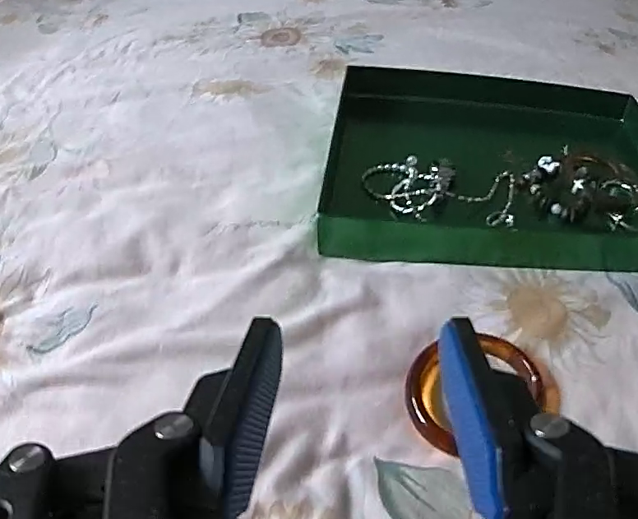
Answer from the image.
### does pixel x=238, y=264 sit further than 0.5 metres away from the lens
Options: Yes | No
No

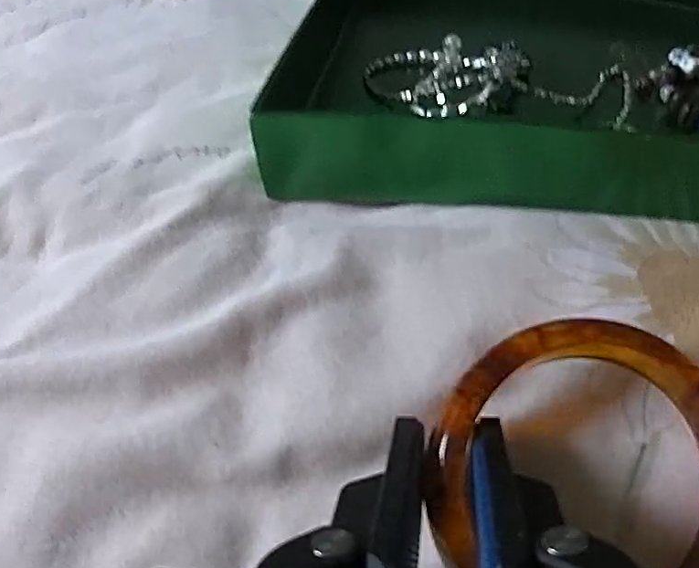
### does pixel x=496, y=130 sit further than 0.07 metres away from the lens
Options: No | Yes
Yes

